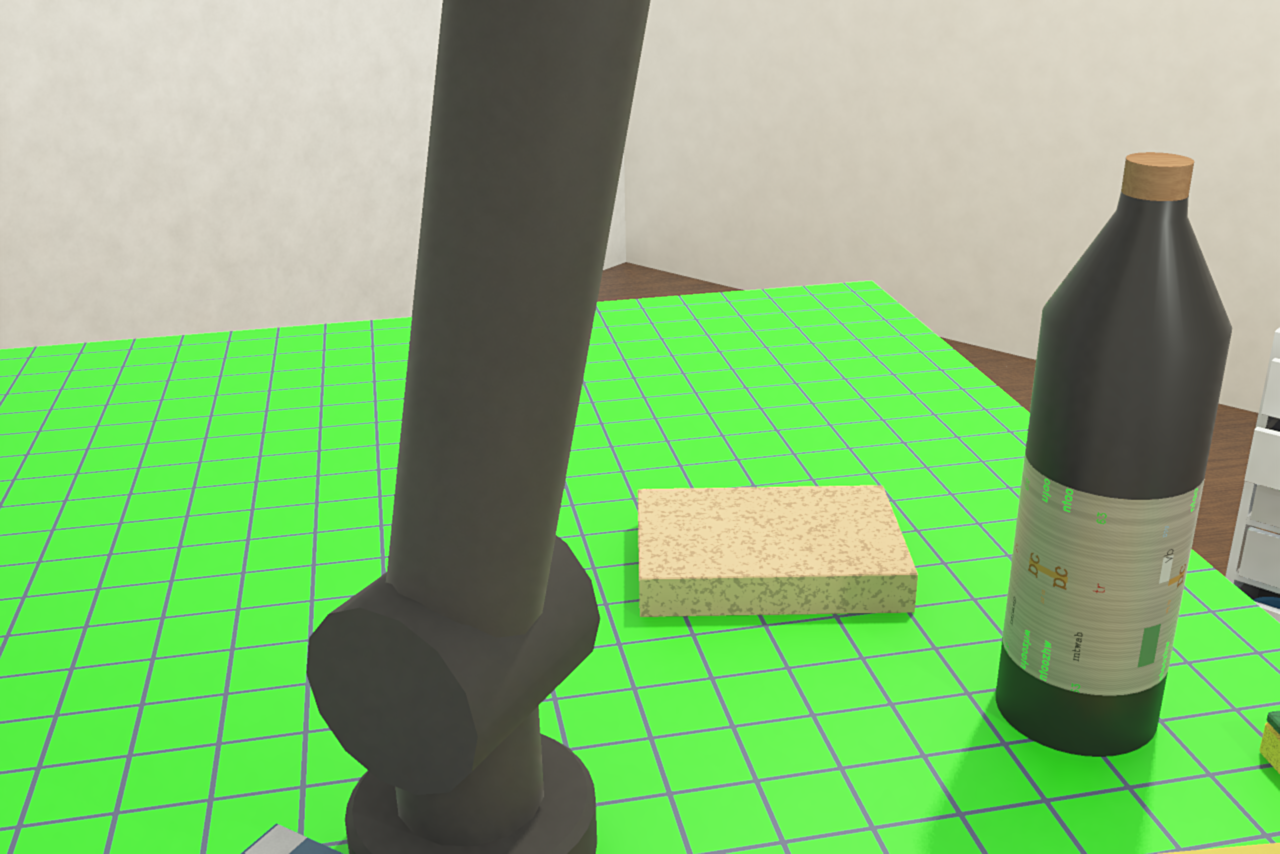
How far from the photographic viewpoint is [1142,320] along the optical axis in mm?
599

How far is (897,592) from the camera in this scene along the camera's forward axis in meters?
0.816

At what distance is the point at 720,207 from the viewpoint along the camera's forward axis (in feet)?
12.786

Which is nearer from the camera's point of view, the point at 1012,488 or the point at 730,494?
the point at 730,494

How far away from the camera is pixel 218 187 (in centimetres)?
299.7

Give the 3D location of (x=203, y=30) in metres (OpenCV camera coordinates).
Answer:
(-0.966, -0.878, 2.867)

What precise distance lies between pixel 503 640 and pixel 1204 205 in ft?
9.391

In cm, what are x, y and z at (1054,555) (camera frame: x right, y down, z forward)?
(21.1, 6.5, 65.9)

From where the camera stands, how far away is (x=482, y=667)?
53.0 cm

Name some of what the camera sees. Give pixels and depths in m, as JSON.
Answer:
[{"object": "bottle", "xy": [1113, 474], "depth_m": 0.626}]

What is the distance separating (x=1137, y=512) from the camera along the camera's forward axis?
24.85 inches

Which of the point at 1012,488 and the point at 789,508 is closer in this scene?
the point at 789,508

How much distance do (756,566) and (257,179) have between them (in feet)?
8.354

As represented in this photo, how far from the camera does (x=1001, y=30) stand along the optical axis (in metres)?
3.163

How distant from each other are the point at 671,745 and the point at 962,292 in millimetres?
2935

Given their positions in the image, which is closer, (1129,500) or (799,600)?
(1129,500)

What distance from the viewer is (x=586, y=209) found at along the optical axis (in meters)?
0.453

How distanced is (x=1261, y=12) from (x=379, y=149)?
2.085 meters
